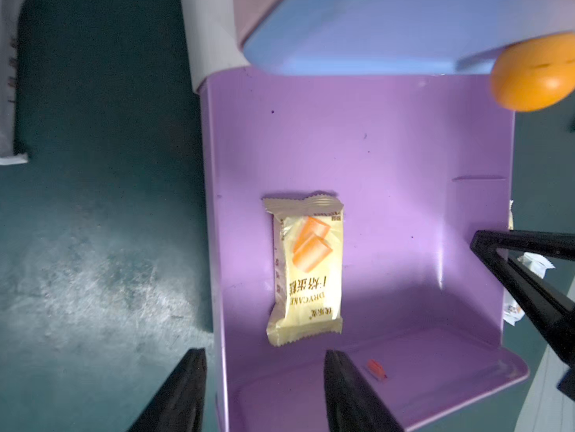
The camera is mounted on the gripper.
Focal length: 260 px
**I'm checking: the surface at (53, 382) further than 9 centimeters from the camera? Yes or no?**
Yes.

